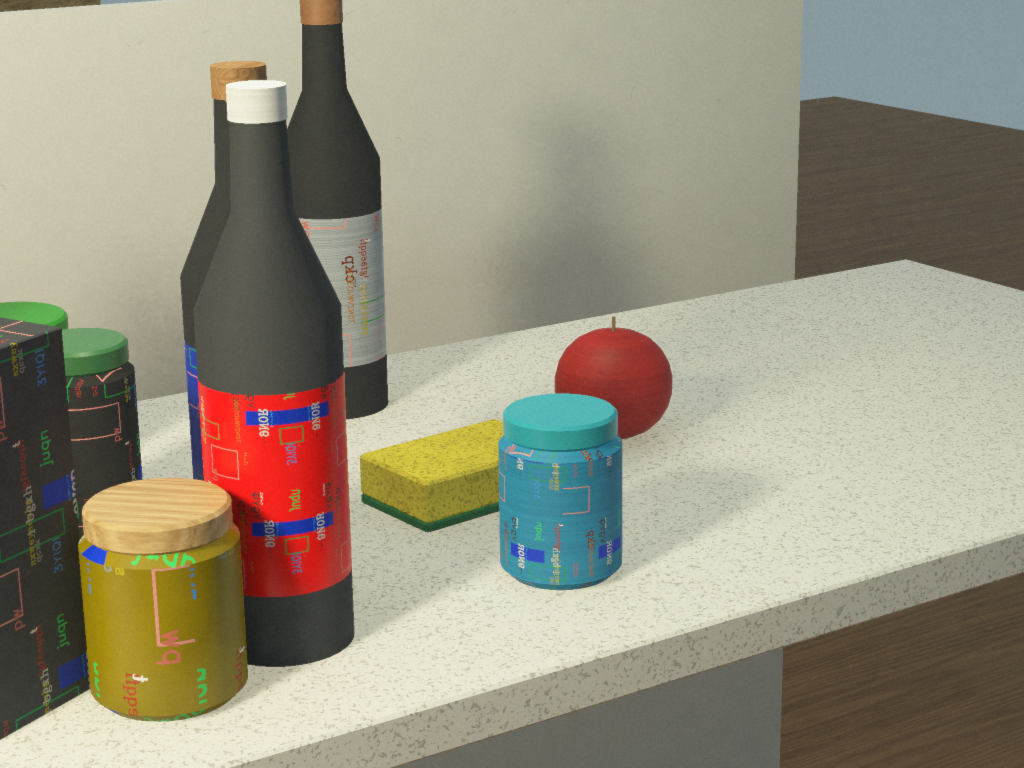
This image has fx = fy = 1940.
the bottle located at <276, 398> distance from viewpoint = 977 mm
deeper of the jar located at <163, 599> and the point at <106, 375> = the point at <106, 375>
lens-to-point at <826, 211> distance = 5341 mm
viewer distance to the point at <516, 557> = 1112 mm
closer to viewer the point at <41, 374> vs the point at <758, 737> = the point at <41, 374>
the point at <201, 270> distance from lens = 1045 mm
